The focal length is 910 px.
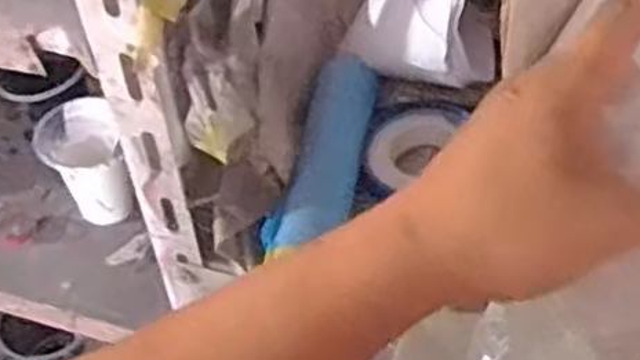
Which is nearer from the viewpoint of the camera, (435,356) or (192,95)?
(435,356)

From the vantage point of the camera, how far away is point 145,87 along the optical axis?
1.446 feet

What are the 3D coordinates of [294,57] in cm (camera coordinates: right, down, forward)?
(-1.5, -7.6, 56.7)

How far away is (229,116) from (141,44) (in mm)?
120

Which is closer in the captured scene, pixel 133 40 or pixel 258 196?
pixel 133 40

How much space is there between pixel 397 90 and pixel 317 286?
0.925 feet

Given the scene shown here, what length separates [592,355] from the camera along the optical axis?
0.46 m

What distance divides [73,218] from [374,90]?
418mm

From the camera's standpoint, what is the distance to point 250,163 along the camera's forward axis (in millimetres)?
516

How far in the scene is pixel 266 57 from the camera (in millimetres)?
545

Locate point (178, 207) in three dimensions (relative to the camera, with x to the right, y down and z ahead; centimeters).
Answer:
(-7.8, 1.5, 50.7)

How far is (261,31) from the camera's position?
549mm

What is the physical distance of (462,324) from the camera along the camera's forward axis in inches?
19.10

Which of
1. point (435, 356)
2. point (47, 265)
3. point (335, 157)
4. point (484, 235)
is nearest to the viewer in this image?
point (484, 235)

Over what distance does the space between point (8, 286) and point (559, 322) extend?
21.92 inches

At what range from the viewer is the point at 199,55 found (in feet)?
1.79

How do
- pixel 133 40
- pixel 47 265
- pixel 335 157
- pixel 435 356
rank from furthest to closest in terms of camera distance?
pixel 47 265 > pixel 335 157 > pixel 435 356 > pixel 133 40

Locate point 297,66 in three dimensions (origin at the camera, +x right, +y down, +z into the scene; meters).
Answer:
(-0.014, -0.070, 0.569)

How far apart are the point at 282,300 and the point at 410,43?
0.27 m

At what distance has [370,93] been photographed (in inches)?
22.16

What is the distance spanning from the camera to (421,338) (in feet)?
1.61

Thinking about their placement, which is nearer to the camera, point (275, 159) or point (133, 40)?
point (133, 40)
